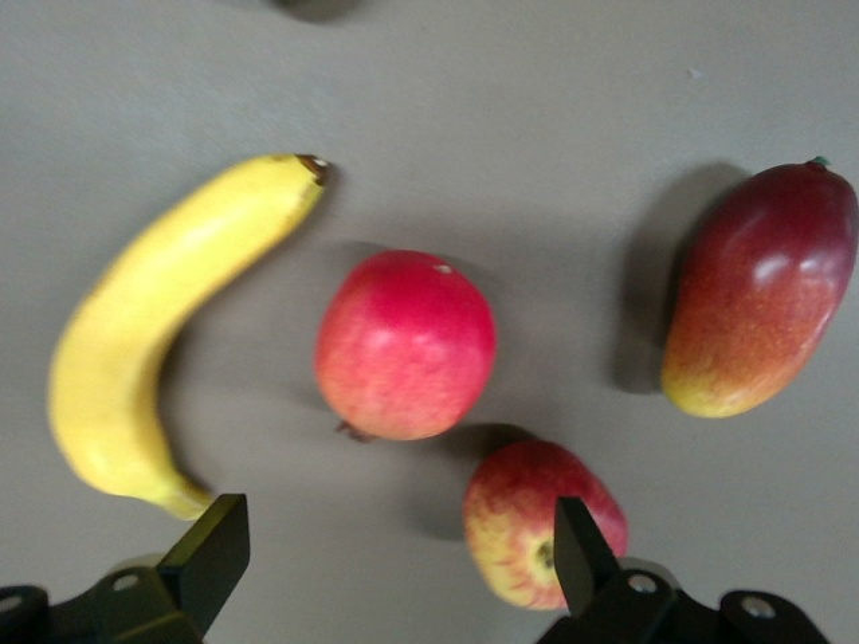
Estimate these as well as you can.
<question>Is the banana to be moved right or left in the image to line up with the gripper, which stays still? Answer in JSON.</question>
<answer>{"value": "right"}</answer>
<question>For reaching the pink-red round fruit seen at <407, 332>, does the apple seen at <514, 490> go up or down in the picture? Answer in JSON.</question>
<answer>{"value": "up"}</answer>
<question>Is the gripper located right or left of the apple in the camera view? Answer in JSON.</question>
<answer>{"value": "left"}</answer>
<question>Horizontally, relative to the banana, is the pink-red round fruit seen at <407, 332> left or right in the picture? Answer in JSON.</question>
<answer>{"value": "right"}</answer>
